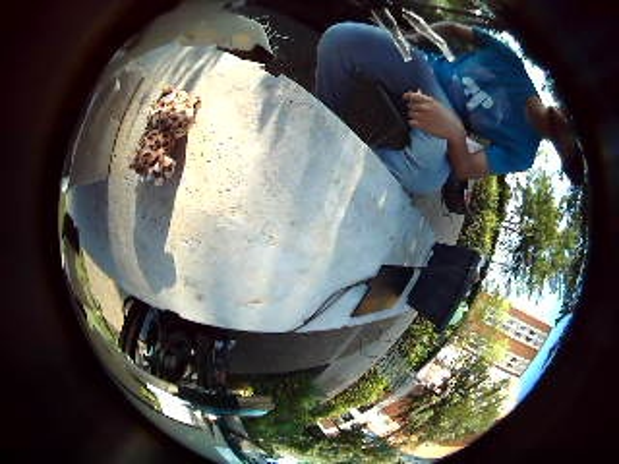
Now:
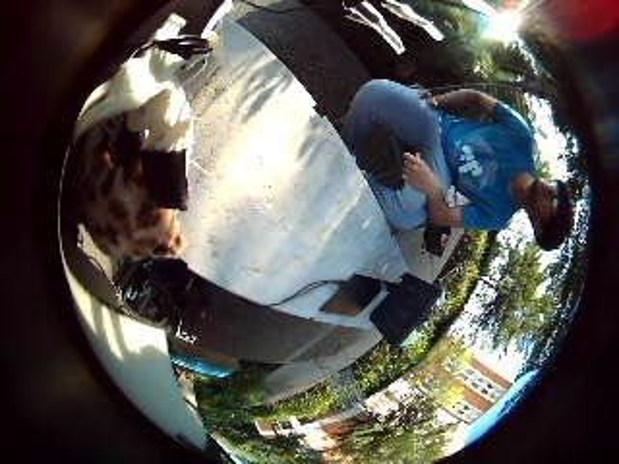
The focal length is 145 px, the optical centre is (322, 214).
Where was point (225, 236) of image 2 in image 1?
[200, 273]
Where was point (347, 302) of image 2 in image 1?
[379, 297]
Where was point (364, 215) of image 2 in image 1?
[375, 190]
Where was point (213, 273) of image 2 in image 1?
[210, 318]
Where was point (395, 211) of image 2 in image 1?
[412, 174]
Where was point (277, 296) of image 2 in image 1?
[296, 320]
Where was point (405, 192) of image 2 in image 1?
[416, 147]
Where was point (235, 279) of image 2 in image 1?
[237, 317]
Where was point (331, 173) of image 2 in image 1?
[314, 143]
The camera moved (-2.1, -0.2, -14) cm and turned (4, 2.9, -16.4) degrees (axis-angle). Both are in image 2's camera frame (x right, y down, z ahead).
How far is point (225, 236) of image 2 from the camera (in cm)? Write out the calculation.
Same point in image 1: (200, 273)
Lens distortion: too large to triangulate
Depth by eye ≈ 34.0 cm
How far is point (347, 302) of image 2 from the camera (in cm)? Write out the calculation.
Same point in image 1: (379, 297)
Lens distortion: too large to triangulate
Depth by eye ≈ 65.7 cm
